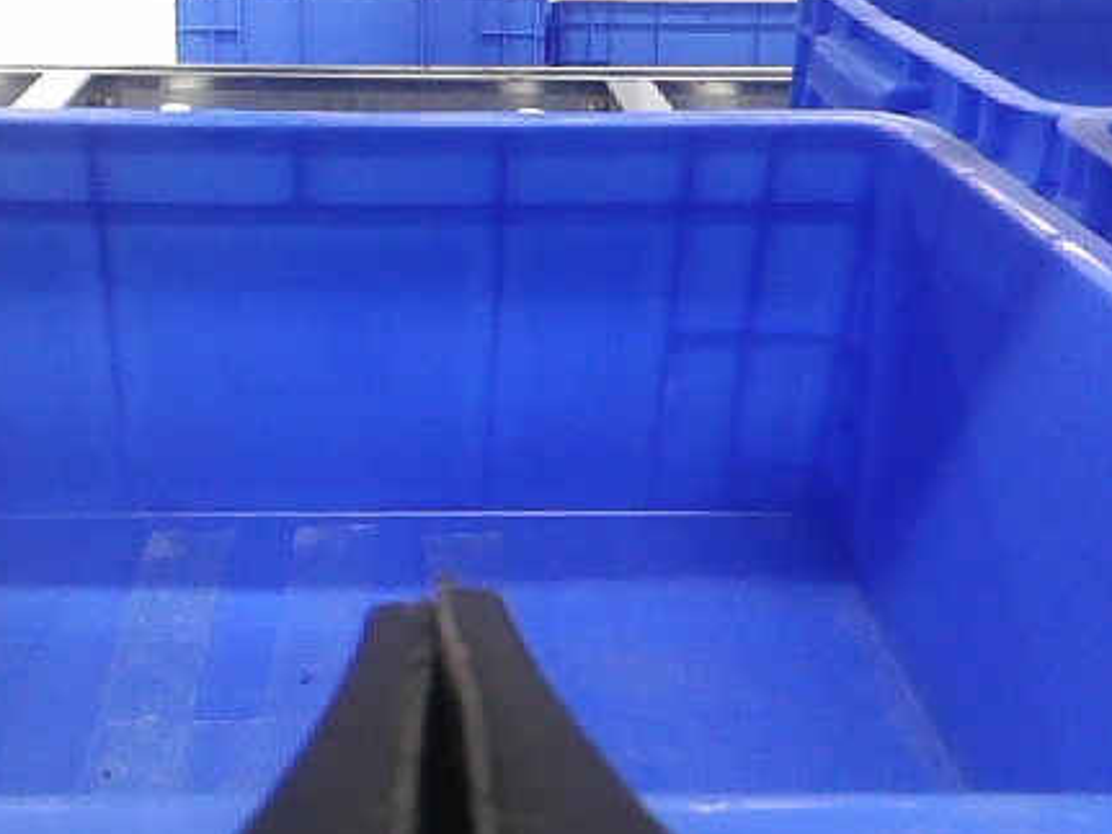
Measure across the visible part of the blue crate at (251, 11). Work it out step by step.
Real size ≈ 36.4 cm
Edge pixels: (178, 8), (545, 12)
Size in pixels = √((545 - 178)² + (12 - 8)²) = 367 px
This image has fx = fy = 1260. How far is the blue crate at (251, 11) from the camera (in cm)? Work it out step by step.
Distance = focal length · real size / size in pixels = 1260 · 36.4 / 367 = 125.0 cm
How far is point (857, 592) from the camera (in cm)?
44.0
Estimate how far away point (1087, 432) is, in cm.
30.5
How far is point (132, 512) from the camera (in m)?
0.476
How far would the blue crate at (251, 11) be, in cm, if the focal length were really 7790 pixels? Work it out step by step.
Distance = focal length · real size / size in pixels = 7790 · 36.4 / 367 = 772.6 cm
